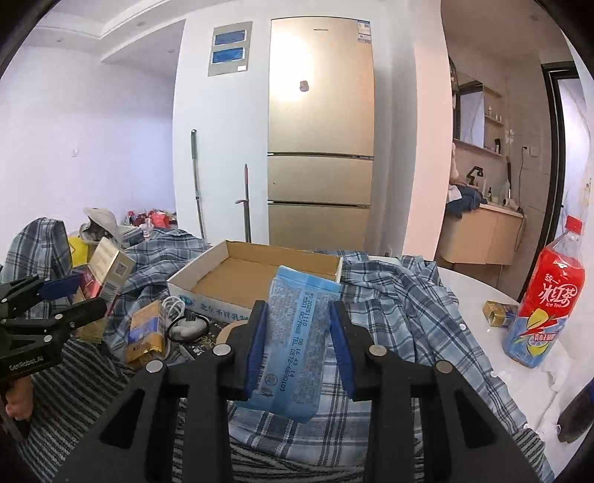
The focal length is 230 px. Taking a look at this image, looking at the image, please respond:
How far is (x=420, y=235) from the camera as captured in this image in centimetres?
119.5

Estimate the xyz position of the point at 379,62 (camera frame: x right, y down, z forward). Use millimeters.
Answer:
(615, -1357, 1178)

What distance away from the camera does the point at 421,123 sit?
953 millimetres

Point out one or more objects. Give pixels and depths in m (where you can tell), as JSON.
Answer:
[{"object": "white tabletop", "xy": [494, 346]}, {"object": "red iced-tea bottle", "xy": [546, 297]}, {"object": "tall gold fridge", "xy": [321, 134], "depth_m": 0.985}, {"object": "vanity counter", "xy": [479, 232], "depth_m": 1.109}]

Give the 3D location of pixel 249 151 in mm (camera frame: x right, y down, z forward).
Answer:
(-335, -700, 1523)

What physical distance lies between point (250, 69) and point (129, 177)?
7.245ft

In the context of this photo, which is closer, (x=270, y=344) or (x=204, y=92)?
(x=270, y=344)

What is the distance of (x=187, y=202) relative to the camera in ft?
5.634

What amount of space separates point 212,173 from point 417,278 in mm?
1646

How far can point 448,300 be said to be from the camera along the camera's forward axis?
29.7 centimetres

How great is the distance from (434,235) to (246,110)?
1.510m

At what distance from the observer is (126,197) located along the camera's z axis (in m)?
2.374

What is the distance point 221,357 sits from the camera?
0.224ft

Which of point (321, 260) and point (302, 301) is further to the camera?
point (321, 260)

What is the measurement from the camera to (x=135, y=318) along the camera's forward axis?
0.237m

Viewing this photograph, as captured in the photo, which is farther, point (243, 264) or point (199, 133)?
point (199, 133)

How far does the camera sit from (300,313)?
10.6 centimetres

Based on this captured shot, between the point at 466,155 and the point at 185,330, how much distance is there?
6.453ft
